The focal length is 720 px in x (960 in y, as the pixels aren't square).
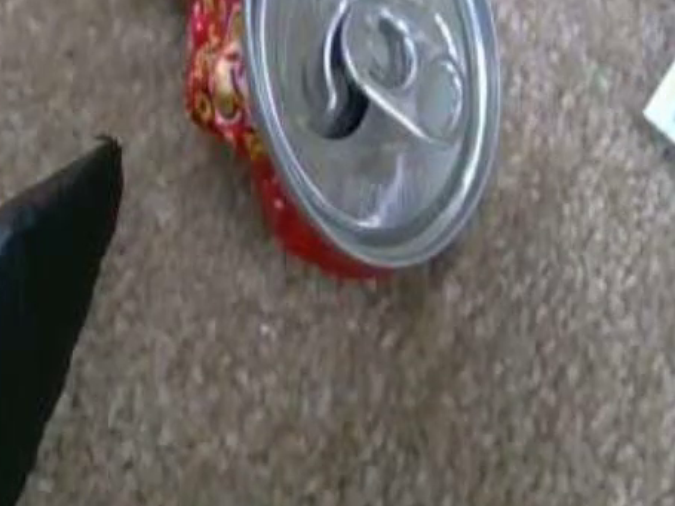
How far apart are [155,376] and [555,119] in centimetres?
9.8

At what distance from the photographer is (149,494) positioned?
11.5 centimetres

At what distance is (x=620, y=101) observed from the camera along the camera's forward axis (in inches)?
6.68

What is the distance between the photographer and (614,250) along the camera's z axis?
0.154m

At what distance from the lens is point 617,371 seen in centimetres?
14.4

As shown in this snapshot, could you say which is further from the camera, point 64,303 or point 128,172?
point 128,172

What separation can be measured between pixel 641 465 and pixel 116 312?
99mm

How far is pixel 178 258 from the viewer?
13.0 centimetres

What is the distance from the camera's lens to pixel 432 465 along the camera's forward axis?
128mm

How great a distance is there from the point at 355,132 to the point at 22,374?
0.190 feet

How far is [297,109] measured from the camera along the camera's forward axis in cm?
11.7

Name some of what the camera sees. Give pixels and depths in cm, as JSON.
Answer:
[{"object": "crushed can", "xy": [358, 80], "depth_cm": 11.9}]

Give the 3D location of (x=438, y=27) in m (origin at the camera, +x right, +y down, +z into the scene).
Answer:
(0.018, -0.031, 0.129)

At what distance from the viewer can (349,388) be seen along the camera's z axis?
0.129 metres

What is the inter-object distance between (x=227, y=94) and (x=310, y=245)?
2.4 centimetres

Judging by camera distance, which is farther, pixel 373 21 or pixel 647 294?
pixel 647 294

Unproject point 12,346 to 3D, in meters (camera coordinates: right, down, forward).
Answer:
(-0.039, 0.008, 0.089)
